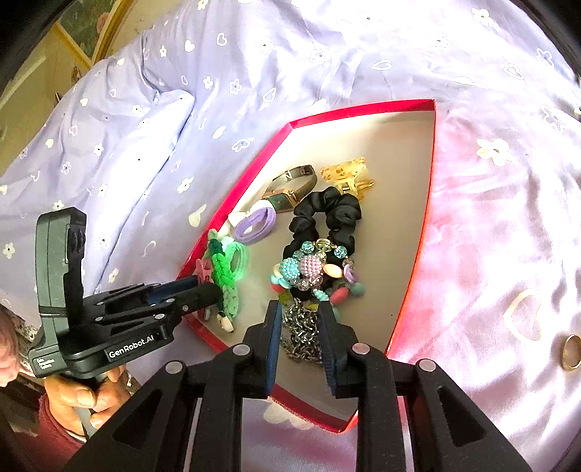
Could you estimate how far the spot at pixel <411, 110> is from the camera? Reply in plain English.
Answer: The range from the camera to the spot at pixel <411, 110> is 7.4 inches.
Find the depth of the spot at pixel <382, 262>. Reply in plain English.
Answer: Along the camera's viewing axis, the spot at pixel <382, 262> is 5.5 inches out.
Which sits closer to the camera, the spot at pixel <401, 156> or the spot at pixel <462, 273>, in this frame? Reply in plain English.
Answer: Of the spot at pixel <401, 156> and the spot at pixel <462, 273>, the camera is closer to the spot at pixel <462, 273>.
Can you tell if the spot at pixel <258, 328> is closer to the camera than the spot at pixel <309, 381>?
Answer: yep
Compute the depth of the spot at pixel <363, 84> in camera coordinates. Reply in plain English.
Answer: The camera sees the spot at pixel <363, 84> at a depth of 10.8 inches.
